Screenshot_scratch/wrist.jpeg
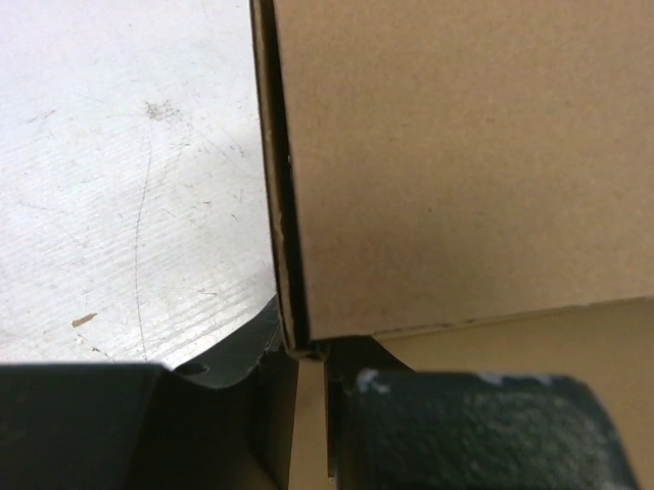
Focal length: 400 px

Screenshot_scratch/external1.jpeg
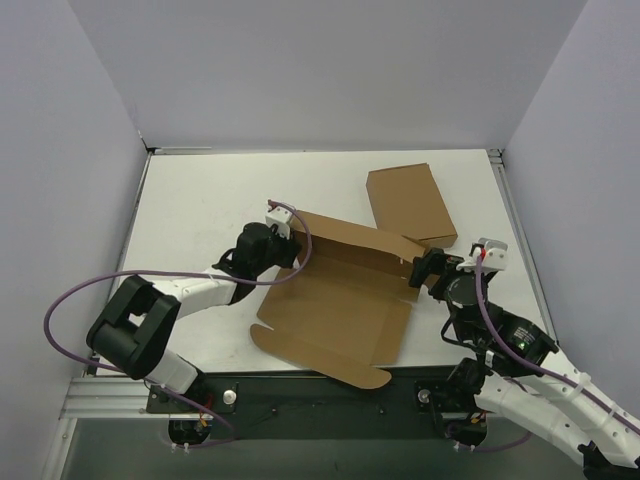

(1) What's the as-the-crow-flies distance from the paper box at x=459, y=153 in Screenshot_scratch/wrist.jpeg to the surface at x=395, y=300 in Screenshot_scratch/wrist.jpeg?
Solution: 3.2 cm
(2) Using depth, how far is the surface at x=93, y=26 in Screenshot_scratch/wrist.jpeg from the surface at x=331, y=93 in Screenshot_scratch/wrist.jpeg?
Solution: 25.1 cm
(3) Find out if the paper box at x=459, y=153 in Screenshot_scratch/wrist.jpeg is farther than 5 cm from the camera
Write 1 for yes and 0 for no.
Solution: 1
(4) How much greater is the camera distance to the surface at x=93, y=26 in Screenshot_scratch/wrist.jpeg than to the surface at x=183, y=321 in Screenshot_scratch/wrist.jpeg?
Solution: 3.4 cm
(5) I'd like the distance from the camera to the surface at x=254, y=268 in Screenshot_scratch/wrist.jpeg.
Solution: 23.0 cm
